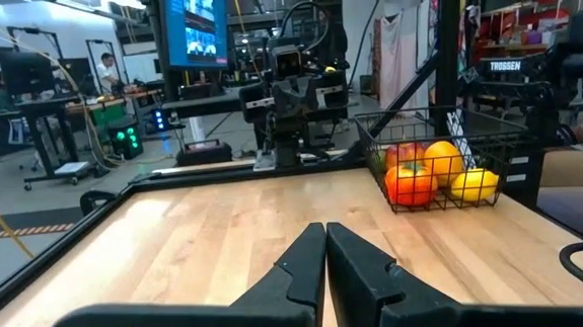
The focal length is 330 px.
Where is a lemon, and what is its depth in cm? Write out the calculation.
Position in the image: (475, 182)
Endpoints: (475, 169), (475, 200)
Size in pixels = 200 − 169 = 31 px
Real size ≈ 5.0 cm
Depth = focal length × real size ÷ size in pixels = 330 × 5.0 ÷ 31 = 53.2 cm
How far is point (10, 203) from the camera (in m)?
3.566
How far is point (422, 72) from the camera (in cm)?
72.1
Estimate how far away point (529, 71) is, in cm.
69.9
